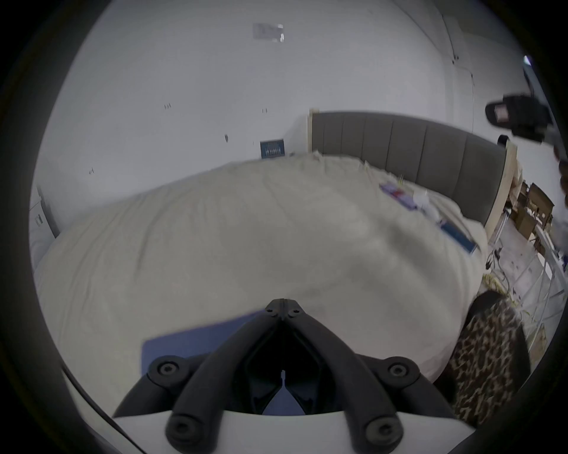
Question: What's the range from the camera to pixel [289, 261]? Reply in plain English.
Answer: It's roughly 30.2 centimeters from the lens.

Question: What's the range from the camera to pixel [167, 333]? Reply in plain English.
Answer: It's roughly 17.5 centimeters from the lens.

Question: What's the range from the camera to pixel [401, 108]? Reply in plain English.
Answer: It's roughly 139.3 centimeters from the lens.

